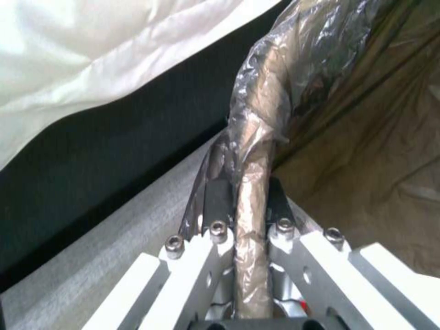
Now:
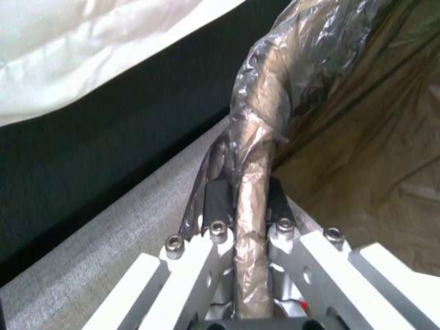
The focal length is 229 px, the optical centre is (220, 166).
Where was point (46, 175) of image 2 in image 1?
[102, 156]
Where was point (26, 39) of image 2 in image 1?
[108, 42]
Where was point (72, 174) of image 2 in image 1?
[121, 157]
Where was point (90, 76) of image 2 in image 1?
[146, 71]
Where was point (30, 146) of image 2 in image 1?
[93, 130]
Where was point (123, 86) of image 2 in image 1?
[164, 82]
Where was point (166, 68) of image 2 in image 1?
[199, 66]
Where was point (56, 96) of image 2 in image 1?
[121, 87]
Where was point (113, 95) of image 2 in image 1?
[157, 89]
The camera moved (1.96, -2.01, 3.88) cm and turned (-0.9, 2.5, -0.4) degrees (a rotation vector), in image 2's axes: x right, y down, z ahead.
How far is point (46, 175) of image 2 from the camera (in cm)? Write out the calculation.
Same point in image 1: (102, 156)
Lens distortion: small
Without the rotation = (102, 156) rotated by (0.9, -2.5, 0.4) degrees = (89, 151)
Parallax in x = 89 - 46 = 43 px
Pixels from centre = 89 - 220 = -131 px
Depth = (focal length · move right - pixels from centre · move ahead) / parallax = (229 · 1.96 - (-131) · 3.88) / 43 = (448.84 - (-508.28)) / 43 = 957.12 / 43 = 22.3 cm
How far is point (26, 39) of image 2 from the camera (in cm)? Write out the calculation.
Same point in image 1: (108, 42)
Lens distortion: small, but non-square pixels can throw off triangulation
Estimated depth ≈ 13.4 cm
